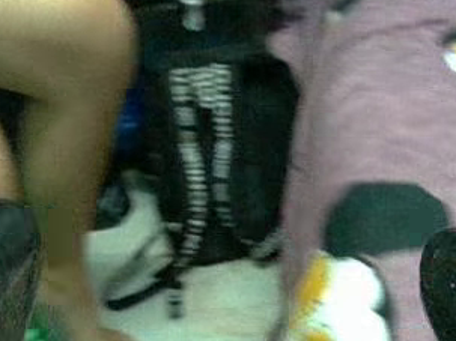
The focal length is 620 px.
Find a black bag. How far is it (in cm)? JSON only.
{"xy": [220, 99], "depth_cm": 98.5}
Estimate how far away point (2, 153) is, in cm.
42.6
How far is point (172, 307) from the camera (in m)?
1.014
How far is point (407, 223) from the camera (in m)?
0.442
